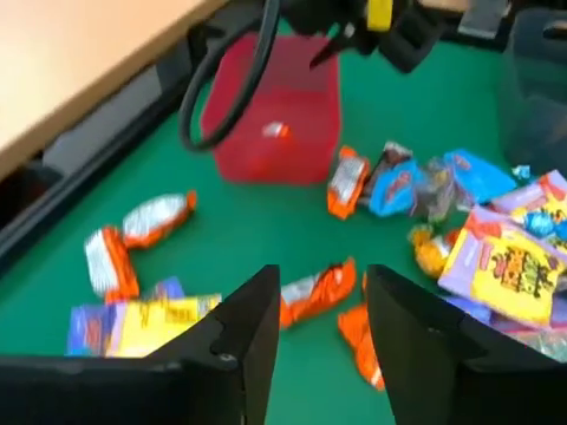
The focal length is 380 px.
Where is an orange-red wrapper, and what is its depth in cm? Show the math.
Pixel: (312, 294)
Opposite edges: (310, 276), (324, 311)
Span in pixels = √((324 − 310)² + (311 − 276)²) = 38 px
True span ≈ 2.8 cm
Depth = focal length × true span ÷ span in pixels = 380 × 2.8 ÷ 38 = 28.0 cm
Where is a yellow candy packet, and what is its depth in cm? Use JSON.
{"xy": [151, 322], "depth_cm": 27.5}
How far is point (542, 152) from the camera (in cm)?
36.3
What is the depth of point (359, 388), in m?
0.262
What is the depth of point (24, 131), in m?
0.416
